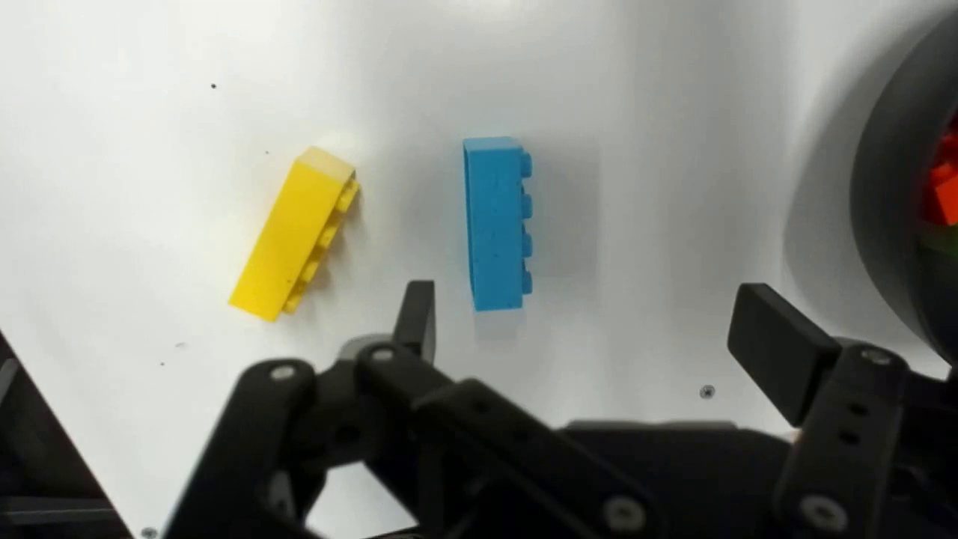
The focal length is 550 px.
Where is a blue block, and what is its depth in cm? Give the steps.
Position in the image: (495, 224)
Opposite edges: (467, 225), (525, 223)
Span in pixels = √((525 - 467)² + (225 - 223)²) = 58 px
Physical span ≈ 2.2 cm
Distance from the camera = focal length × physical span / span in pixels = 550 × 2.2 / 58 = 20.9 cm
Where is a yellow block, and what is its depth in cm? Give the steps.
Position in the image: (291, 233)
Opposite edges: (259, 316), (335, 156)
Span in pixels = √((335 - 259)² + (316 - 156)²) = 177 px
Physical span ≈ 6.9 cm
Distance from the camera = focal length × physical span / span in pixels = 550 × 6.9 / 177 = 21.4 cm
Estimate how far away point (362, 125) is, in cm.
22.1
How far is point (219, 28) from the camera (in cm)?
20.5
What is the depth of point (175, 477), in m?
0.276
